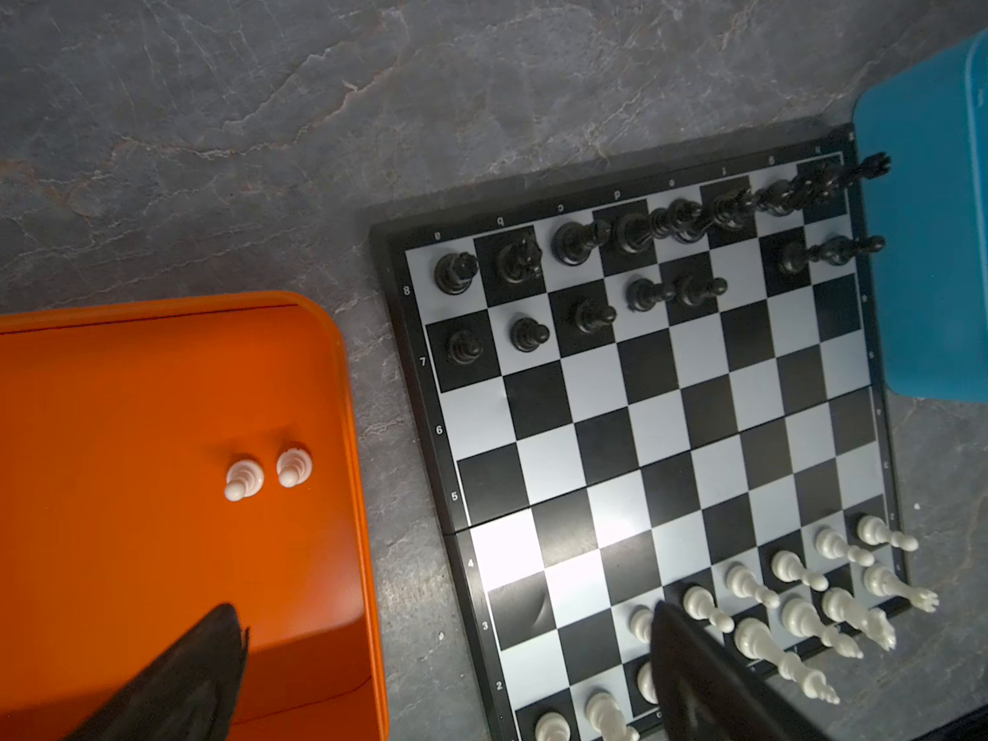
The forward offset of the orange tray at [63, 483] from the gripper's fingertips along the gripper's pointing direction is 0.091 metres.
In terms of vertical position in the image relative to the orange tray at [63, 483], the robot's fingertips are further down.
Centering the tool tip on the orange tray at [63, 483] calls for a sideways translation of 0.166 metres left.
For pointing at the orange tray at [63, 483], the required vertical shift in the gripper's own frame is down.
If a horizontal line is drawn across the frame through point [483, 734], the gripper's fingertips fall above it.
